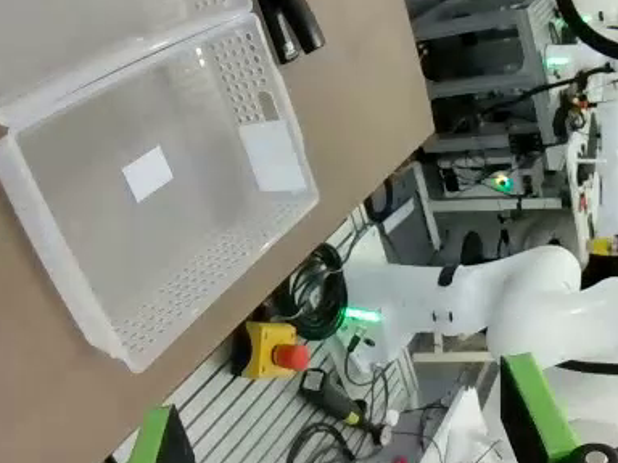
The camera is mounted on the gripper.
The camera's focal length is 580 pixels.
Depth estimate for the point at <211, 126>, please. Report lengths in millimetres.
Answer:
598 millimetres
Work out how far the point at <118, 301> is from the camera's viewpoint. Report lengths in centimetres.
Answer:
51.0 centimetres
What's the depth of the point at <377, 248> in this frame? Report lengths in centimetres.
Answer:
109.4 centimetres
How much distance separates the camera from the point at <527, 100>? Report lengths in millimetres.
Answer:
2392 millimetres
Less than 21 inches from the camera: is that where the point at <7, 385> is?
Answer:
yes
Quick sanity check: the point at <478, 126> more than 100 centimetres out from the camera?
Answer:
yes
